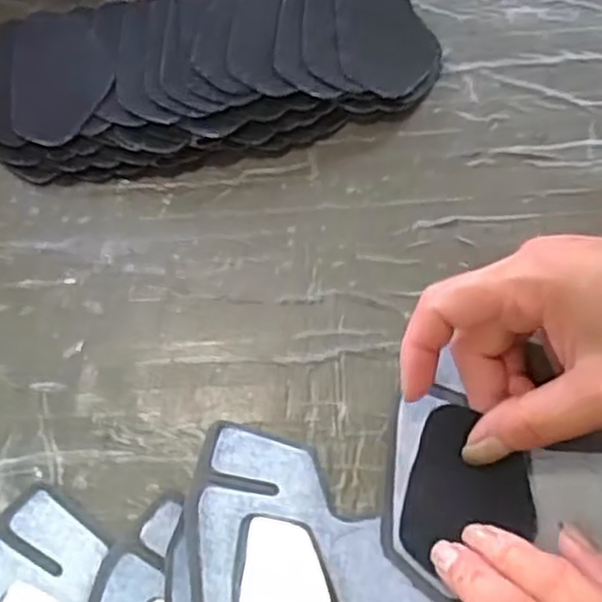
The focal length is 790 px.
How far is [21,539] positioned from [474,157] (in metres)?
0.270

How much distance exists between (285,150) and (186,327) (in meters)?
0.100

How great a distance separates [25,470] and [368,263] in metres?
0.180

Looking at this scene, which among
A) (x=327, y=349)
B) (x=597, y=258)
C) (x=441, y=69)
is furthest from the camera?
(x=441, y=69)

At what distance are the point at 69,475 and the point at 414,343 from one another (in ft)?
0.516

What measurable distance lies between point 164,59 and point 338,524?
0.745ft

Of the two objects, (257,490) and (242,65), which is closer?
(257,490)

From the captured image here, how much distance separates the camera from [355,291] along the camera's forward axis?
0.369 meters

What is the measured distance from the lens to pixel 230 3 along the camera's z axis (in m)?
0.389

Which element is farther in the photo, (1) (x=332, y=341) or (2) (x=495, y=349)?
(1) (x=332, y=341)

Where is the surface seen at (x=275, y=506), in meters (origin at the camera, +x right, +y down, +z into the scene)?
(-0.011, 0.085, 0.329)

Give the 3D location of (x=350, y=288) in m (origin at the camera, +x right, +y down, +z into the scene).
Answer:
(0.022, -0.006, 0.370)

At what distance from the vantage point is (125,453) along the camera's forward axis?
0.342m

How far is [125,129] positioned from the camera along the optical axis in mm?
373

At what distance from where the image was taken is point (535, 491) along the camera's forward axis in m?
0.335

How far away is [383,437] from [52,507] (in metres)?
0.143

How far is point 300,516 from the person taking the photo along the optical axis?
32.9 cm

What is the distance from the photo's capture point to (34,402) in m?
0.349

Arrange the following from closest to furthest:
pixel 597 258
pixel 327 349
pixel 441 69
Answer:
1. pixel 597 258
2. pixel 327 349
3. pixel 441 69

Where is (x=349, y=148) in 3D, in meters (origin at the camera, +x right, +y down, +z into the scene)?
(0.023, -0.075, 0.393)

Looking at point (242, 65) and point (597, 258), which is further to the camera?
point (242, 65)

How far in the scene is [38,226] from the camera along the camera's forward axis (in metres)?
0.377

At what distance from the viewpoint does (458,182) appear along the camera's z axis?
1.277 feet
